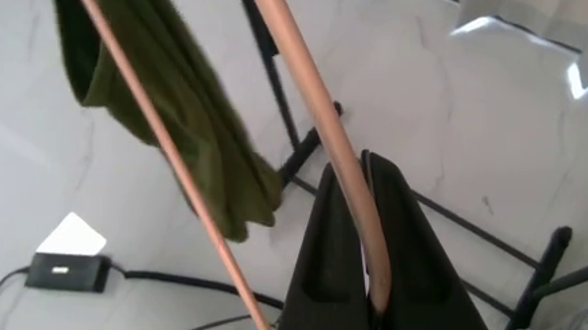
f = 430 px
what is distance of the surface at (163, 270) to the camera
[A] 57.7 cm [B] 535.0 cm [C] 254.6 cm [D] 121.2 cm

[D]

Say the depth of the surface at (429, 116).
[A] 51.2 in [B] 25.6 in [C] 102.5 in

[A]

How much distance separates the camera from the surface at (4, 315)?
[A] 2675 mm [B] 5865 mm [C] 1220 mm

[C]

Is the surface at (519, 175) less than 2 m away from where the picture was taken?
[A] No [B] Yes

[B]

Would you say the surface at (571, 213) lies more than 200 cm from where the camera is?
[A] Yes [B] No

[B]

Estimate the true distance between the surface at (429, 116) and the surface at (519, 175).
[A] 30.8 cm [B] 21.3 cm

[A]

